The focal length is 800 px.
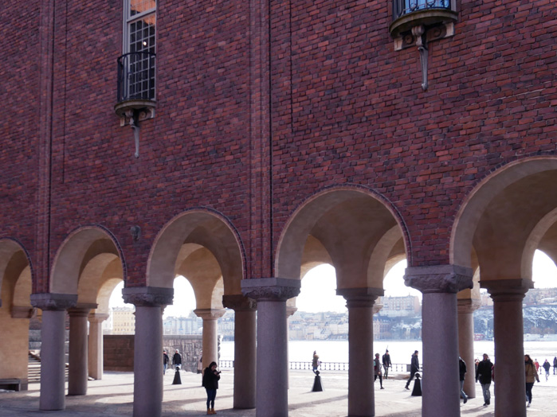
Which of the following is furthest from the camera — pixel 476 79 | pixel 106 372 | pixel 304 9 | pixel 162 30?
pixel 106 372

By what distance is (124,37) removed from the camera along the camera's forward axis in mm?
19247

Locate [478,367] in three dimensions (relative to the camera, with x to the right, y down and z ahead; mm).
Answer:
(5150, 4095, 20382)

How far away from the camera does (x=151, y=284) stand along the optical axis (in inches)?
702

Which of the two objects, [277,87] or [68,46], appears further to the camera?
[68,46]

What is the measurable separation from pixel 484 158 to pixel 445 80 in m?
1.60

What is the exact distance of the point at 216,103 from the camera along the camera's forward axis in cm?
1693

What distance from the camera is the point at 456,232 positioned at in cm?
1286

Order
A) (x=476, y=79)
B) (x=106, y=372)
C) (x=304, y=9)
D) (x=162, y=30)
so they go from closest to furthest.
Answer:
(x=476, y=79) → (x=304, y=9) → (x=162, y=30) → (x=106, y=372)

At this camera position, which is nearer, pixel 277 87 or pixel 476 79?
pixel 476 79

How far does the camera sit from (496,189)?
42.4 feet

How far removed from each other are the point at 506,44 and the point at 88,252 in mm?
16992

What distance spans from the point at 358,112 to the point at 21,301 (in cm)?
1754

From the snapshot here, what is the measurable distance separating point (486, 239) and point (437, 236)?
4.85 metres

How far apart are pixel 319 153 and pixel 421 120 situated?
2220mm

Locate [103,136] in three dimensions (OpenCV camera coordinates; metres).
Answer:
(-4.16, -1.72, 19.27)

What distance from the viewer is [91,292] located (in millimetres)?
27128

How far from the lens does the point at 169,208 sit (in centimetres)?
1757

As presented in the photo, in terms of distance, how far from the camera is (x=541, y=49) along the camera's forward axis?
40.2ft

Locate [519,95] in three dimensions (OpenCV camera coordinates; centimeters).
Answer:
(379, -177, 1238)

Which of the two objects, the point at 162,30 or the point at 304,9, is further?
the point at 162,30

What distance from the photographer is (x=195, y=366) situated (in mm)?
45546

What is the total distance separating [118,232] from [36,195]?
334cm
